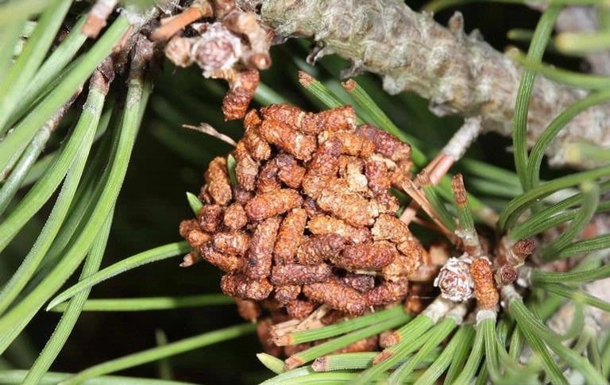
the brown frass cluster width (real): 27 mm
